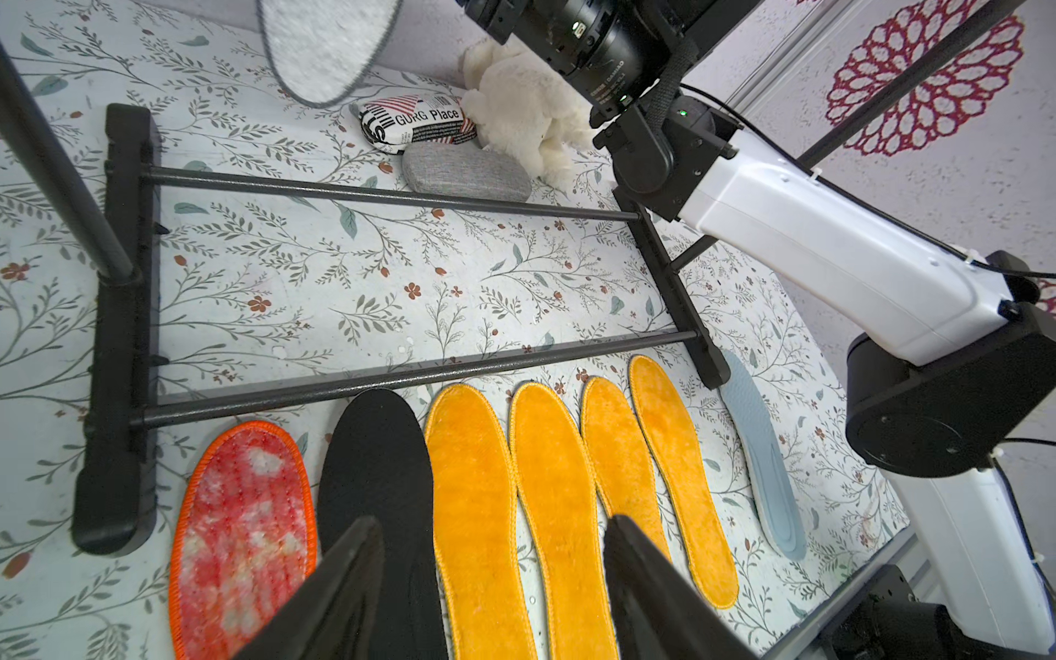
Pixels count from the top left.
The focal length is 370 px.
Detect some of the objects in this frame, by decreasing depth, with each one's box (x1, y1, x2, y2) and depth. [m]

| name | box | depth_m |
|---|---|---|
| white plush toy | [462, 37, 593, 192] | 0.433 |
| light blue insole | [719, 349, 806, 561] | 0.432 |
| black and white pouch | [347, 92, 476, 155] | 0.400 |
| yellow insole | [581, 377, 669, 559] | 0.363 |
| yellow insole | [509, 383, 618, 660] | 0.317 |
| yellow insole | [425, 384, 536, 660] | 0.285 |
| black insole | [316, 389, 447, 660] | 0.265 |
| red insole | [169, 421, 317, 660] | 0.221 |
| black metal rack | [0, 0, 1025, 555] | 0.192 |

